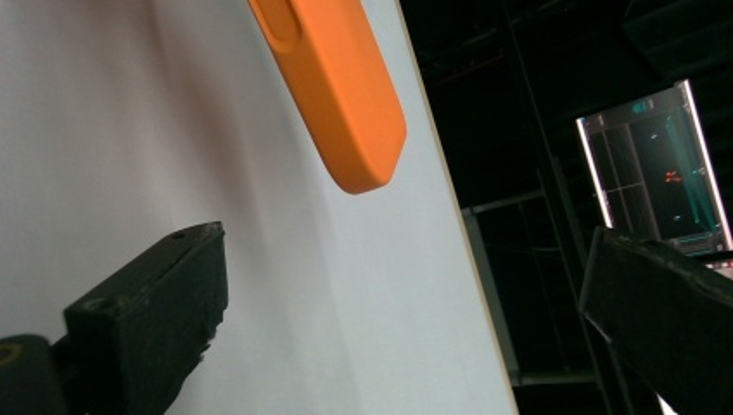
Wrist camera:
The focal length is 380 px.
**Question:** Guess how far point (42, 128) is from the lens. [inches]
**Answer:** The depth is 4.1 in.

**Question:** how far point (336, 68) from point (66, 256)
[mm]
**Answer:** Straight line: 89 mm.

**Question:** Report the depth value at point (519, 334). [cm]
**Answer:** Looks like 155.0 cm.

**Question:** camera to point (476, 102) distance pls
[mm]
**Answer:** About 1505 mm from the camera.

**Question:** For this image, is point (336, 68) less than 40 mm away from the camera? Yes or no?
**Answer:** no

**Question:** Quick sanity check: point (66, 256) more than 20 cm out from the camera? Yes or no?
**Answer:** no

